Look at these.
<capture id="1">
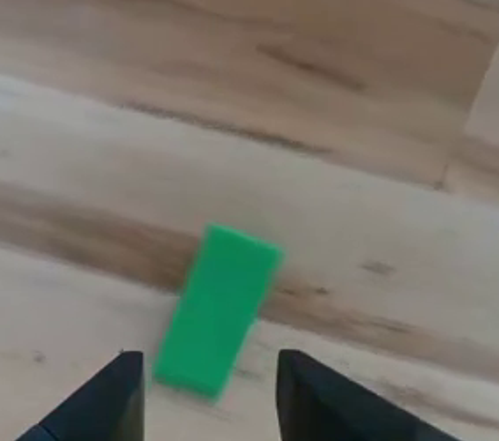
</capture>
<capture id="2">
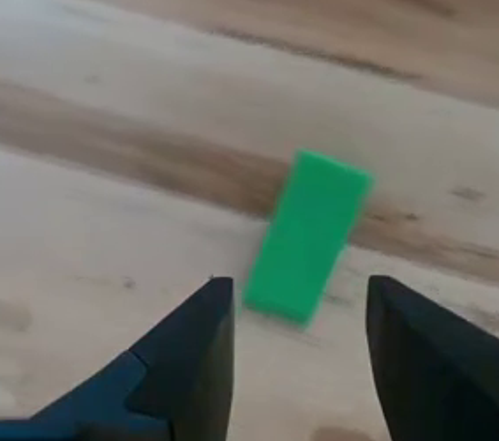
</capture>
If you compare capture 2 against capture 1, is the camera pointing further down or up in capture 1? Up
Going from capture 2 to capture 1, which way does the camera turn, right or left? Right
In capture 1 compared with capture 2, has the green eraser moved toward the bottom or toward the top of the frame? Toward the bottom
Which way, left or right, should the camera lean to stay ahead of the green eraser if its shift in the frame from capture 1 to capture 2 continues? Right
